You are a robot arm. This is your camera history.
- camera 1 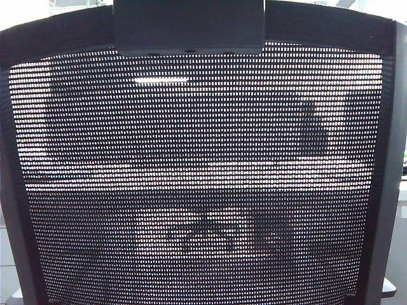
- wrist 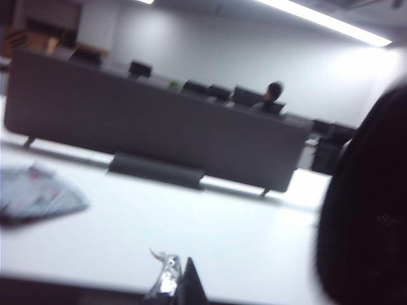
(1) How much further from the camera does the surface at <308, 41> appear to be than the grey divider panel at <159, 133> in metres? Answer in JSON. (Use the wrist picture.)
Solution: {"result_m": 4.91}
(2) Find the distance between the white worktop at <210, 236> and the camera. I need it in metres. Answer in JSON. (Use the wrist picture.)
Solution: {"result_m": 0.83}
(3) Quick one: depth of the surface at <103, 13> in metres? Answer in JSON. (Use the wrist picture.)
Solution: {"result_m": 6.19}
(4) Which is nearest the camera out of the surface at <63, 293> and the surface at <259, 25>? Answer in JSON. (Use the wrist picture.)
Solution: {"result": "surface at <63, 293>"}
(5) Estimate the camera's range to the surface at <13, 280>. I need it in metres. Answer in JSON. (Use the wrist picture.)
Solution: {"result_m": 0.50}
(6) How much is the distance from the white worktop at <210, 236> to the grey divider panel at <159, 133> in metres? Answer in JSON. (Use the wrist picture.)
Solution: {"result_m": 0.54}
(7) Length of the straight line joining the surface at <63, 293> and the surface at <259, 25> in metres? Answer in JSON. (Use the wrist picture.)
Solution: {"result_m": 6.52}
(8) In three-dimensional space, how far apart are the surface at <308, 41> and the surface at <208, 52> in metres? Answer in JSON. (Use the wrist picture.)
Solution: {"result_m": 2.12}
